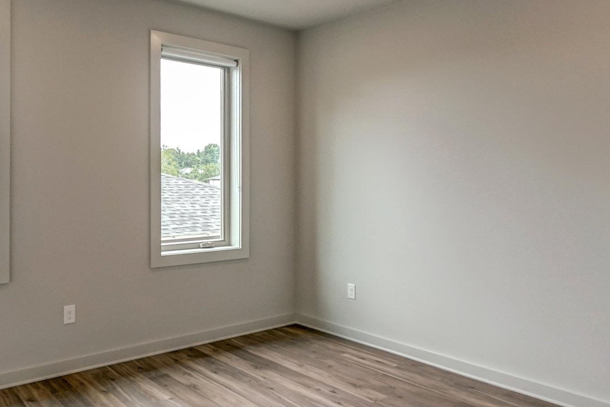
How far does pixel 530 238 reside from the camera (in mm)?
3371

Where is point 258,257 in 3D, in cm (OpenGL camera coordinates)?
(-42, -47, -450)

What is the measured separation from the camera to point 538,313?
3339 millimetres

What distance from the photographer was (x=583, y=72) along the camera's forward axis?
3.16 metres

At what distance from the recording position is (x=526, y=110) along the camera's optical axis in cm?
339

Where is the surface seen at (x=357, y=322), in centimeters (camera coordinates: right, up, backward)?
(40, -96, -434)

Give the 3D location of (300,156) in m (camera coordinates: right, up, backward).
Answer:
(-0.07, 0.43, -4.79)

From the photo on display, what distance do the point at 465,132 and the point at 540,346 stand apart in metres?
1.39

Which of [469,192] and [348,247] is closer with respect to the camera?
[469,192]

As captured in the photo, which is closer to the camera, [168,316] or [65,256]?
[65,256]

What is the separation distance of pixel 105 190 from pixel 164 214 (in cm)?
57

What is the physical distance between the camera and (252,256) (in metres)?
4.44

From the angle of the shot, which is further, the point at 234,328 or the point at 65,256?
the point at 234,328

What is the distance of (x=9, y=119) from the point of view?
295cm

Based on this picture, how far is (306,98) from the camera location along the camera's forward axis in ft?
15.5

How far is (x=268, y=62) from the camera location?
4.56 metres

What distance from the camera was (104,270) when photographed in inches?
136

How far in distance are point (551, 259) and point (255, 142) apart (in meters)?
2.35

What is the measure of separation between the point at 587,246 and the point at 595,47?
3.57ft

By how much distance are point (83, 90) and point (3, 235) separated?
1.08 m

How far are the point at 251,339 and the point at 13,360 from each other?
1.82 metres
